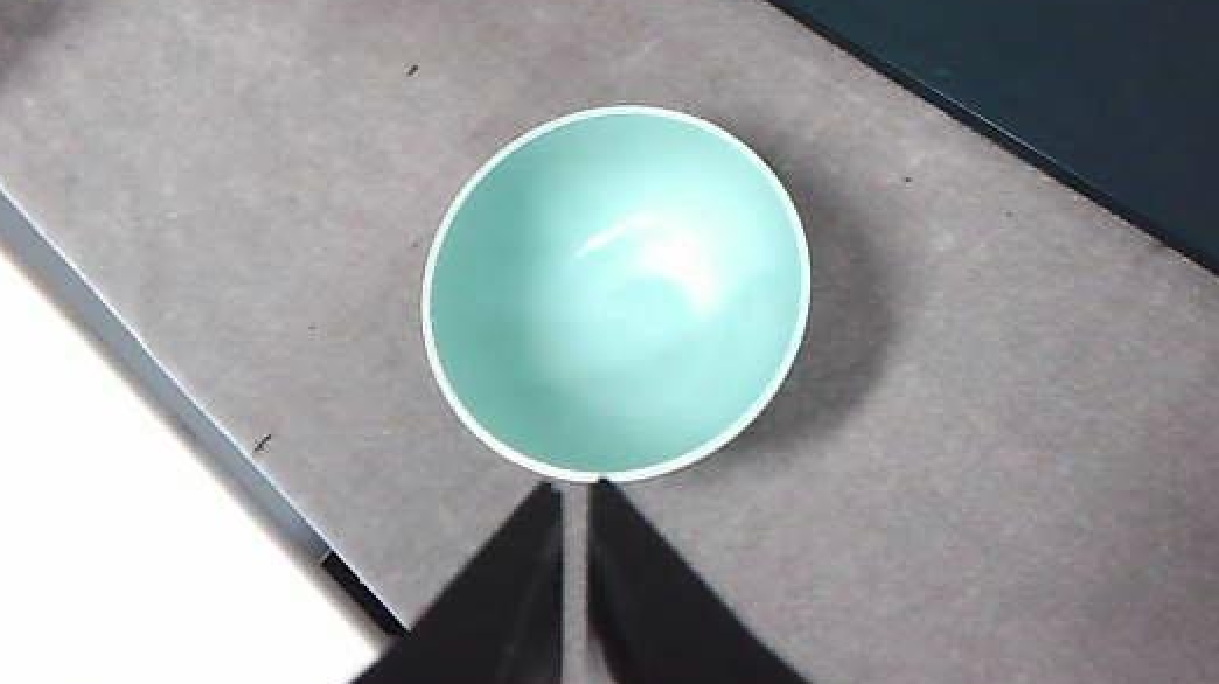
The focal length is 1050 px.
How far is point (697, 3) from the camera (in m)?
0.41
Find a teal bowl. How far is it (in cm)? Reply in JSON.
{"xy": [620, 292], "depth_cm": 37.4}
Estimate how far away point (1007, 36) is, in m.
0.37
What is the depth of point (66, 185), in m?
0.45
